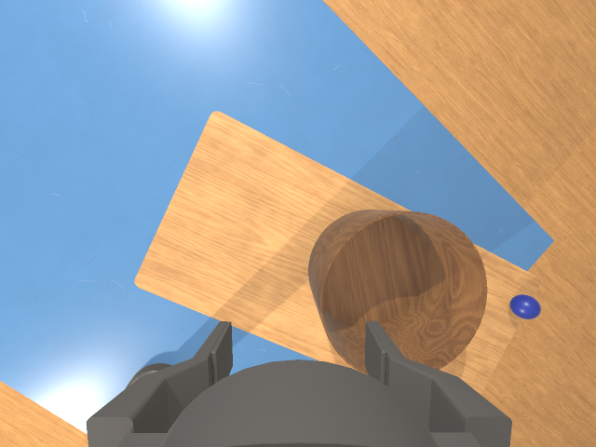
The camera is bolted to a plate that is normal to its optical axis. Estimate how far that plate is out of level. 8 degrees
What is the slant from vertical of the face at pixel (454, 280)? 2 degrees
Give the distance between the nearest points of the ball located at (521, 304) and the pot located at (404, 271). 15.6 cm
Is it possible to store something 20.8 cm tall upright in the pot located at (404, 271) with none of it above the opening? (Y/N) N
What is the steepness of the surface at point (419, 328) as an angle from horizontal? 88 degrees
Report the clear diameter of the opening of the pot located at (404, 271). 19.7 cm
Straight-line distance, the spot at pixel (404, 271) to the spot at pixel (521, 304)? 19.7 cm
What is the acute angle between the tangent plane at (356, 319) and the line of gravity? 89 degrees
